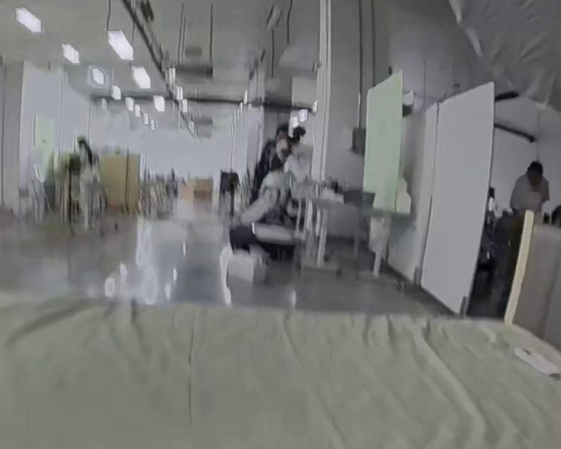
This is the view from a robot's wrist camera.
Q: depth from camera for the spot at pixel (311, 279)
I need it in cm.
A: About 372.0 cm.
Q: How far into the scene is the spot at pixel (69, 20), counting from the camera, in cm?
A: About 623.2 cm.
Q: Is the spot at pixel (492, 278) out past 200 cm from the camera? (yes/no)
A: yes
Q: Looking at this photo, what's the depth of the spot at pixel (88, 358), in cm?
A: Roughly 64.4 cm from the viewpoint.
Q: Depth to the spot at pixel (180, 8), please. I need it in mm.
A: 7010 mm.
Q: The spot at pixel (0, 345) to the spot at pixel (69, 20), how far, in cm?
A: 765.2 cm
